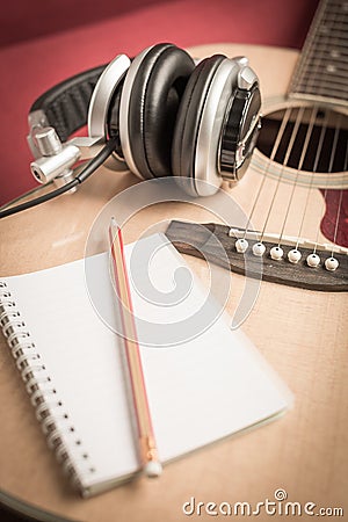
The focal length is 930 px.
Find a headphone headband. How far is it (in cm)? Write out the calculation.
Pixel: (66, 103)
Edges: (45, 124), (104, 65)
Size in pixels = √((104 − 45)² + (124 − 65)²) = 83 px
Real size ≈ 6.4 cm
Distance = focal length × real size ÷ size in pixels = 930 × 6.4 ÷ 83 = 71.7 cm
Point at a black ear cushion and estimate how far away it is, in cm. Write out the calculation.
Pixel: (157, 107)
Edges: (145, 176), (167, 44)
Size in pixels = √((167 − 145)² + (176 − 44)²) = 134 px
Real size ≈ 8.7 cm
Distance = focal length × real size ÷ size in pixels = 930 × 8.7 ÷ 134 = 60.4 cm
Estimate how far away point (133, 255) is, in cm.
59.5
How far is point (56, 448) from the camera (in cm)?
50.0
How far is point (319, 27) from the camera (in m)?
0.828
